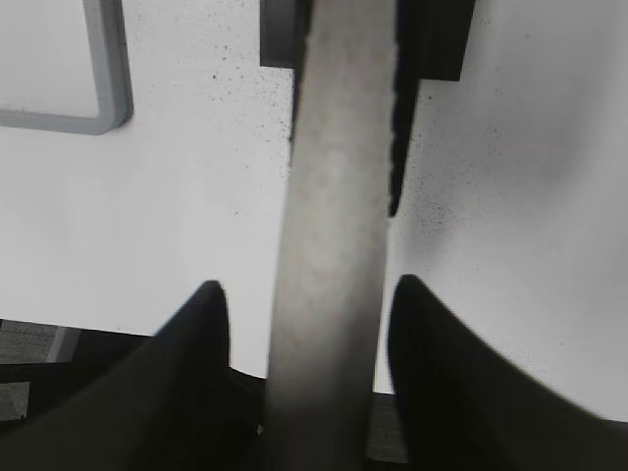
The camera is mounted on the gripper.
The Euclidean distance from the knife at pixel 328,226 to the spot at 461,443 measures 0.039 m.
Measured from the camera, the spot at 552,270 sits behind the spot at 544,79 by 0.044 m.
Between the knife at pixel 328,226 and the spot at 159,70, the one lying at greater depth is the spot at 159,70.
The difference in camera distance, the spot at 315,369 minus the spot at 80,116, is -0.130 m.
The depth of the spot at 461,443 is 0.073 m.
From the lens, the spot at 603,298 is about 0.235 m away.
